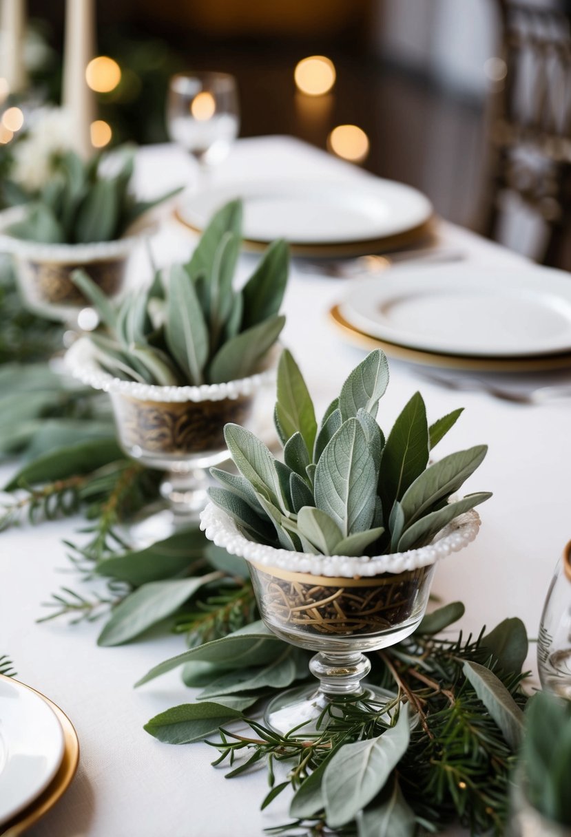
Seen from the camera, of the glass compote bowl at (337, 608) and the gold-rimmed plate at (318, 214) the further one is the gold-rimmed plate.
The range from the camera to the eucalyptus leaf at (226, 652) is 29.4 inches.
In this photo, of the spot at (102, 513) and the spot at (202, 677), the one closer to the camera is the spot at (202, 677).
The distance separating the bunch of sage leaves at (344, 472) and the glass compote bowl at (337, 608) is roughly 2.3 inches.
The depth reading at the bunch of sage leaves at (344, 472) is 26.8 inches.
